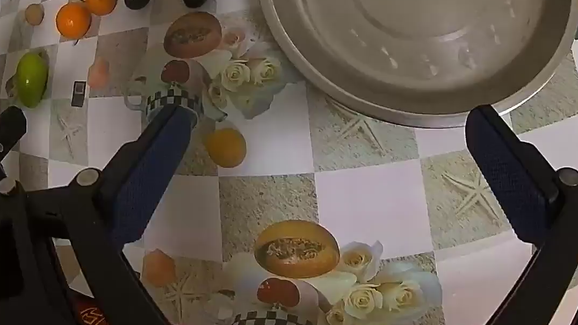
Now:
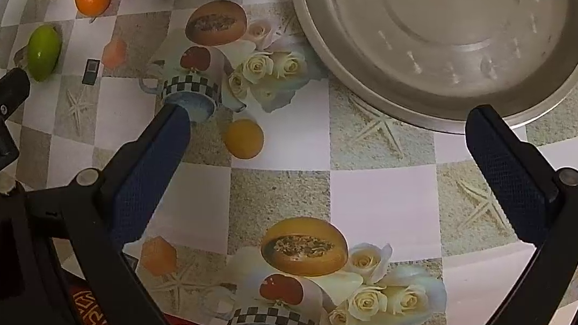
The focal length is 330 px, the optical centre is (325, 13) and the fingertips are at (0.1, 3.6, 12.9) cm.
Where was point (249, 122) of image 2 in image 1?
[231, 131]
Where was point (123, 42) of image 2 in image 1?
[105, 62]
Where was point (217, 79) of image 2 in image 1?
[198, 91]
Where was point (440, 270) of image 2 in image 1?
[433, 264]
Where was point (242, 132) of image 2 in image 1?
[224, 141]
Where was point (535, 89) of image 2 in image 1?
[516, 75]
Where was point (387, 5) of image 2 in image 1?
[357, 2]
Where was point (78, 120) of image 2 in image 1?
[70, 142]
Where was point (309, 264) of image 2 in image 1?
[302, 265]
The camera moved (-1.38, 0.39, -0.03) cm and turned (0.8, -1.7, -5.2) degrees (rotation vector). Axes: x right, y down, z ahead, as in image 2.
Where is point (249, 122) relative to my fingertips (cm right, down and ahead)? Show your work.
Match in image 1: (231, 131)
Lens distortion: too large to triangulate
Depth by eye ≈ 19.7 cm
Right of the camera ≈ -4.8 cm
Down from the camera ≈ 6.9 cm
From the fingertips = (right, down, depth) − fingertips = (-4.8, 6.9, 19.7) − (0.1, 3.6, 12.9) = (-4.9, 3.3, 6.8) cm
Between the fingers? no
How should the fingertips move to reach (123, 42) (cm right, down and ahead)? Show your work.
Match in image 1: (105, 62)
Lens distortion: too large to triangulate
Depth by eye ≈ 25.3 cm
Right of the camera ≈ -18.0 cm
Down from the camera ≈ 2.6 cm
From the fingertips = (right, down, depth) − fingertips = (-18.0, 2.6, 25.3) − (0.1, 3.6, 12.9) = (-18.1, -1.0, 12.4) cm
Between the fingers? no
